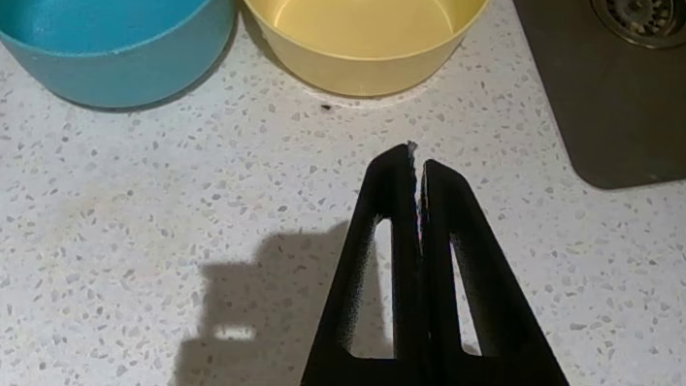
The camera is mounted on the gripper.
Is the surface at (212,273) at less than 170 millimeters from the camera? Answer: nope
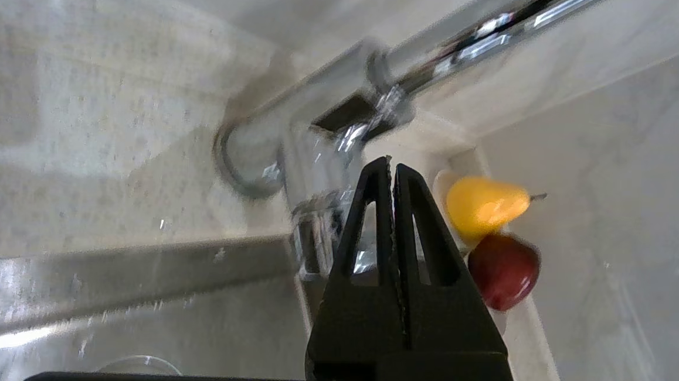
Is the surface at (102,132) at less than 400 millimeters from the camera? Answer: yep
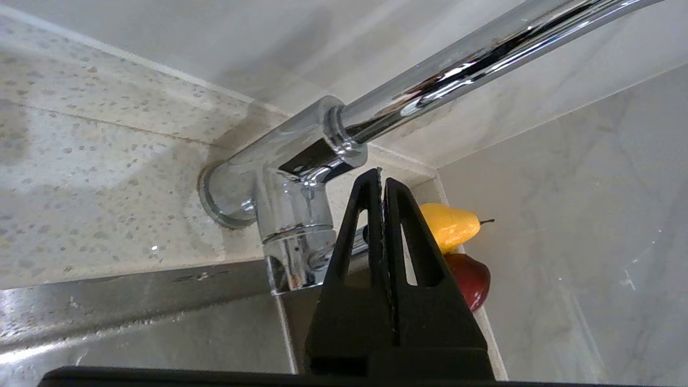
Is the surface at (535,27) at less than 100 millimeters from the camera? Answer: nope
